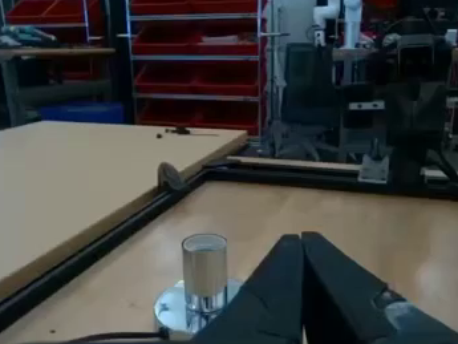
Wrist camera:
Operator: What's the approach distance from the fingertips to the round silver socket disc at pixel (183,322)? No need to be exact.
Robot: I'd say 22cm.
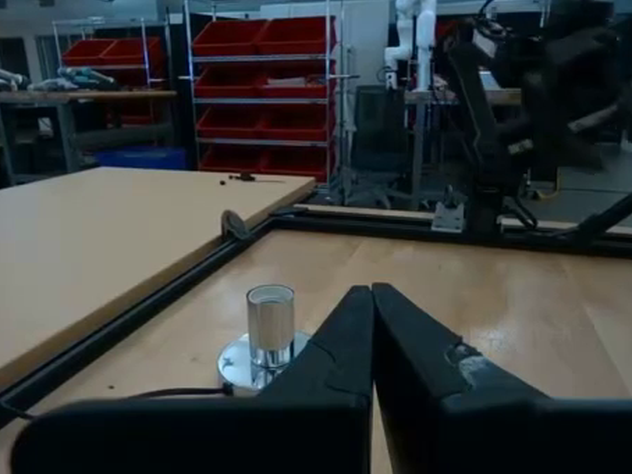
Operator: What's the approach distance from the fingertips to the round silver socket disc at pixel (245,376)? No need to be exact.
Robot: I'd say 22cm.
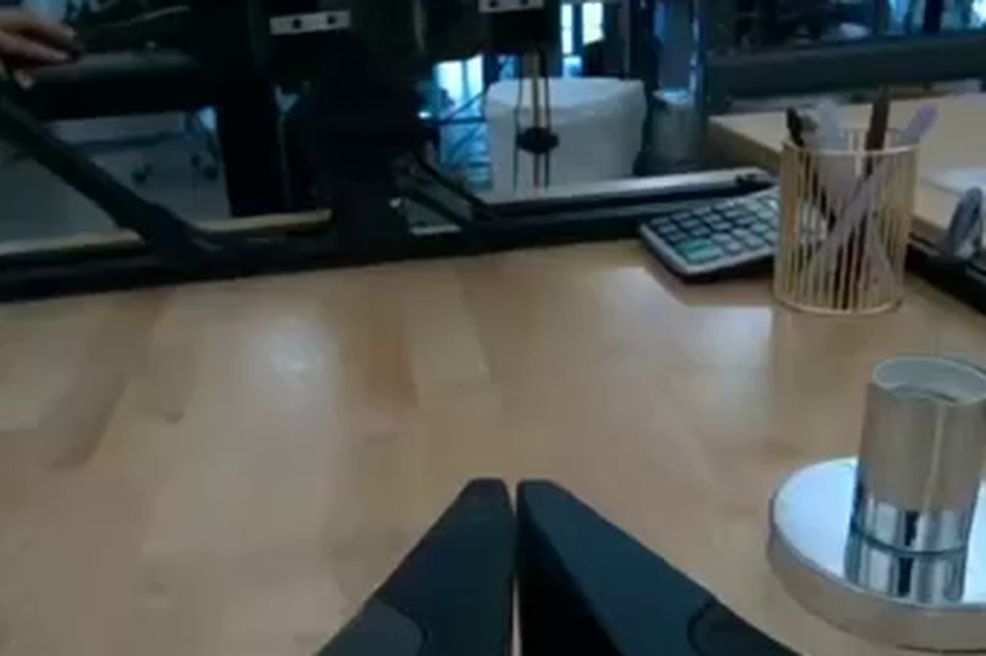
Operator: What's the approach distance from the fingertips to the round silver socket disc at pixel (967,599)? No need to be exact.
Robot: I'd say 17cm.
